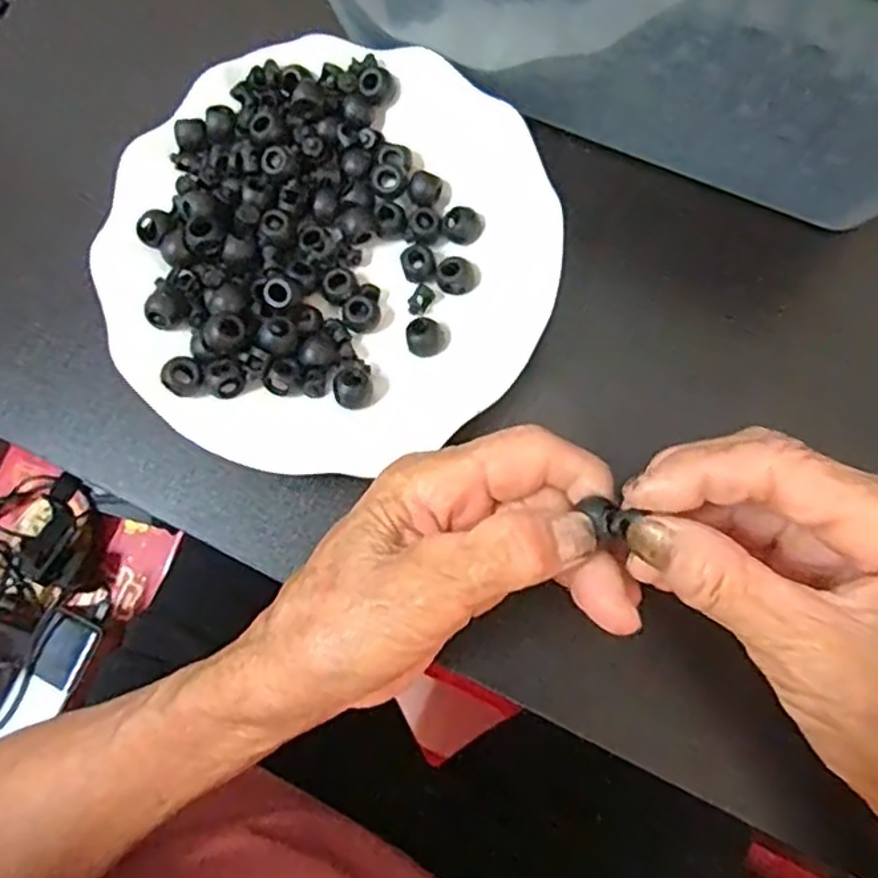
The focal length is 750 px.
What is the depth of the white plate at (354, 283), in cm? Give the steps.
Edge pixels: (88, 255), (562, 255)
Physical span ≈ 19.4 cm
Span in pixels = 562 − 88 = 474 px
Depth = focal length × physical span ÷ span in pixels = 750 × 19.4 ÷ 474 = 30.7 cm
